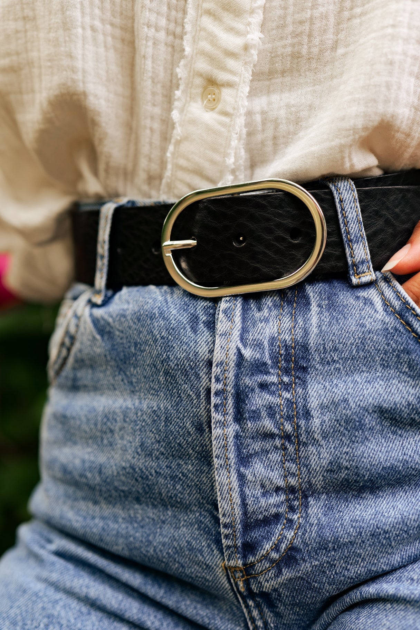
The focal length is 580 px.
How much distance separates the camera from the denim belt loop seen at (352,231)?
Around 26.6 centimetres
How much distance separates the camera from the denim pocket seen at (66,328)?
Around 33.5 centimetres
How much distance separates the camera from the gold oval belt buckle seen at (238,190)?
Around 27.0 centimetres
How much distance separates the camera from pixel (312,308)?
Around 26.8 centimetres
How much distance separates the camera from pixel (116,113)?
Around 32.3 centimetres
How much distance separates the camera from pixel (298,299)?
Around 27.1 centimetres
